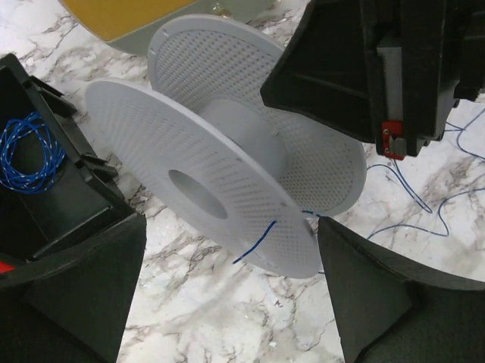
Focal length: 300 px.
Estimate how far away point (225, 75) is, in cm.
19.2
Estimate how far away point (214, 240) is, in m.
0.29
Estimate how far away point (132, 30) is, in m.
0.25
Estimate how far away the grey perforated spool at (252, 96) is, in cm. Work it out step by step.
Actual size ≈ 16.5 cm
Edge pixels: (165, 24), (362, 186)
Size in pixels = √((362 - 165)² + (186 - 24)²) = 255 px
Distance = focal length · actual size / size in pixels = 300 · 16.5 / 255 = 19.4 cm
